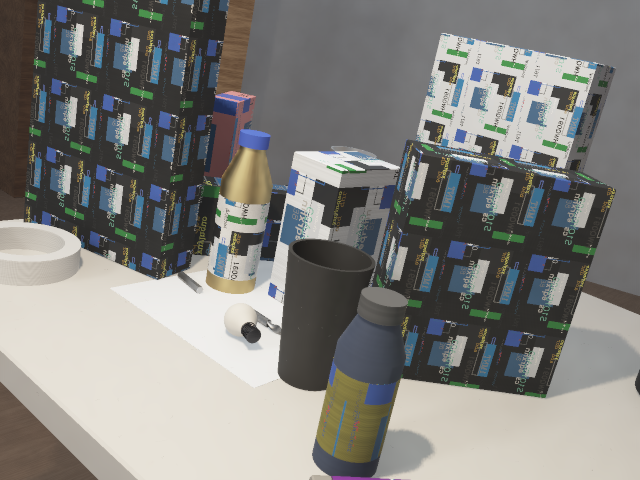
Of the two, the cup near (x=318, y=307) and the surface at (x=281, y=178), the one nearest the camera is the cup near (x=318, y=307).
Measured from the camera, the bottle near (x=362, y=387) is 17 inches away.
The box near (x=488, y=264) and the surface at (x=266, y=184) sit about 9 inches from each other.
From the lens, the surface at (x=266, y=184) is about 26 inches away.
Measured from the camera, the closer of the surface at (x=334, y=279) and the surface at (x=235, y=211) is the surface at (x=334, y=279).
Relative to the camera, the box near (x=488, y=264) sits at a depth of 22 inches.
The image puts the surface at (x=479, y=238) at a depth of 22 inches.
